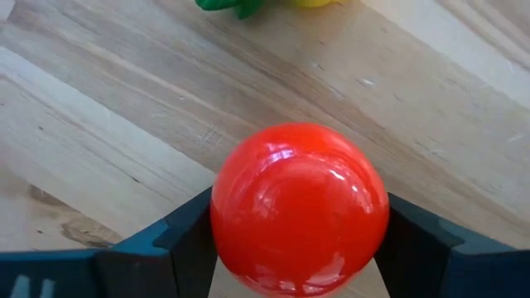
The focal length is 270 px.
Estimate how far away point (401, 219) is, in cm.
7.6
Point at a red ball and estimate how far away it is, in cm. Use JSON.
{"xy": [299, 209], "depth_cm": 7.3}
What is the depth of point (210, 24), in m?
0.104
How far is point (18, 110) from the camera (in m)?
0.106
